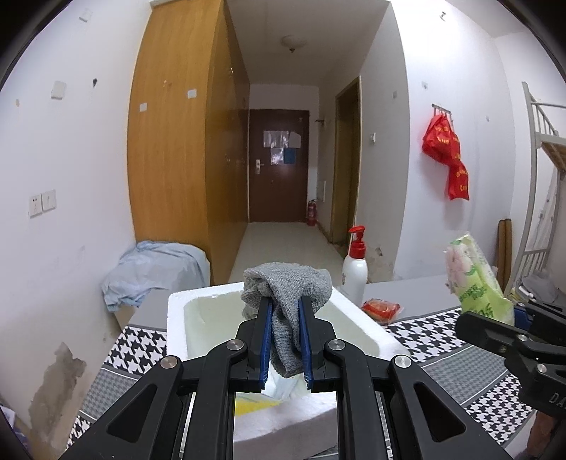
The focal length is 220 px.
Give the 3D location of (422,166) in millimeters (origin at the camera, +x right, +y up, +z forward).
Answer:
(908, 526, 1158)

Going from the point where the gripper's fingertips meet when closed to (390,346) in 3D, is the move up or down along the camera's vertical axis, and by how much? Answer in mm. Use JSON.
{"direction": "down", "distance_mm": 48}

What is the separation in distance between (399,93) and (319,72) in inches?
84.81

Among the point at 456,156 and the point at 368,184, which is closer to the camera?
the point at 456,156

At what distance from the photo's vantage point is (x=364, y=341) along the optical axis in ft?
0.560

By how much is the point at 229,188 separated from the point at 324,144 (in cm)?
185.2

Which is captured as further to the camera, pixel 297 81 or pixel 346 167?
pixel 297 81

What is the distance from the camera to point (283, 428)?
0.300 feet

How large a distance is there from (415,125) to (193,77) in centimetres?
144.2

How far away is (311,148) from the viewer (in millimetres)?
3538

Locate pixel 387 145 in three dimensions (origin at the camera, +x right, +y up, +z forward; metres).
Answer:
(0.773, 0.754, 1.384)

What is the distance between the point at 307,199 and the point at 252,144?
1.387 m

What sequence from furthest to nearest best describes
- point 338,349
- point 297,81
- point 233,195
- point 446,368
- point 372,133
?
1. point 297,81
2. point 233,195
3. point 372,133
4. point 446,368
5. point 338,349

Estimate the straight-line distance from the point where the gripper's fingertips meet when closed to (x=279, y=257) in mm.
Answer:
2403

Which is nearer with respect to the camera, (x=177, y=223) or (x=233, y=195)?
(x=177, y=223)

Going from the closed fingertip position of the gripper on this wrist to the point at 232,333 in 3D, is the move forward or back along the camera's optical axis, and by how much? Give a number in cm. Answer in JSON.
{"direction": "forward", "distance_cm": 10.6}

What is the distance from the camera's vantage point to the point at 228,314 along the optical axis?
0.230 meters

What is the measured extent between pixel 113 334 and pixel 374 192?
2185 millimetres

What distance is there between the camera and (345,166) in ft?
8.488

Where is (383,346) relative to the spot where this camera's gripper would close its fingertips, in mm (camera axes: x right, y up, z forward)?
(81, -47, 20)

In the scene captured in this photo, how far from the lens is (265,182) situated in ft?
12.150

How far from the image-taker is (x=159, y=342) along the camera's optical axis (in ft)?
1.096

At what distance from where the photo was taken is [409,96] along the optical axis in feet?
3.235

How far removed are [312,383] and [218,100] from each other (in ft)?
5.803

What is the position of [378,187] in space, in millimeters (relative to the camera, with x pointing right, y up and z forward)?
(760, 475, 1613)

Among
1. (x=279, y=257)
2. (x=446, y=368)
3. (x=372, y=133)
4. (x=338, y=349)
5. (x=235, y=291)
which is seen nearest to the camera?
(x=338, y=349)

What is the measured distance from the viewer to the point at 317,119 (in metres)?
3.328
